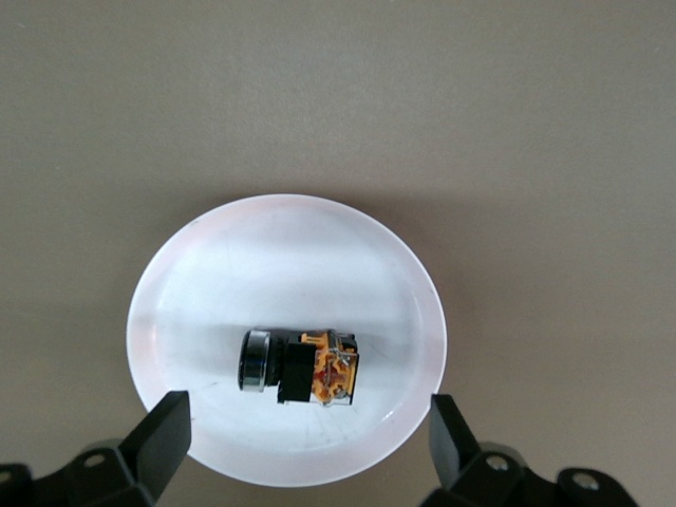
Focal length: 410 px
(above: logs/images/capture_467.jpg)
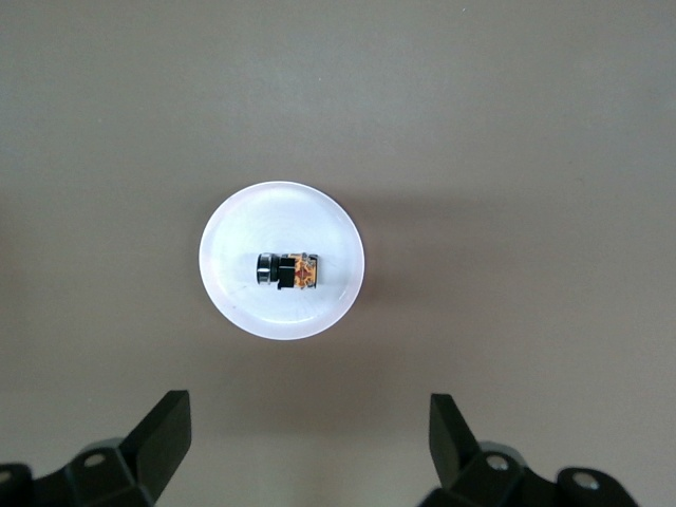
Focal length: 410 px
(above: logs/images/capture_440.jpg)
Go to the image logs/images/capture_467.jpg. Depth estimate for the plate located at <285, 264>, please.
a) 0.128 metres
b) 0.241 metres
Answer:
b) 0.241 metres
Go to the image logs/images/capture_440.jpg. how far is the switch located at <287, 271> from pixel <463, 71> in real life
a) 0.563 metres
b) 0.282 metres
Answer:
b) 0.282 metres
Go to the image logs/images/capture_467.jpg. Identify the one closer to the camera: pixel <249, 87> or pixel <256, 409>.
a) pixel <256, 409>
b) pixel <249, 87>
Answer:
b) pixel <249, 87>
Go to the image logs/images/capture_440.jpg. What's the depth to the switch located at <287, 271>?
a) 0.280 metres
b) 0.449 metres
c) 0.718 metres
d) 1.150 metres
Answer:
b) 0.449 metres
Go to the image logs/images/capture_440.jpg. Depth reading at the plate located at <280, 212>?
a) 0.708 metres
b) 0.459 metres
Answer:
b) 0.459 metres
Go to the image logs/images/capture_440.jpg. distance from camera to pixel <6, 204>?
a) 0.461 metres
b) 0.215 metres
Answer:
a) 0.461 metres
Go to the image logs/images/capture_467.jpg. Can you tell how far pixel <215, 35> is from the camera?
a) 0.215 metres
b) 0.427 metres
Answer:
a) 0.215 metres
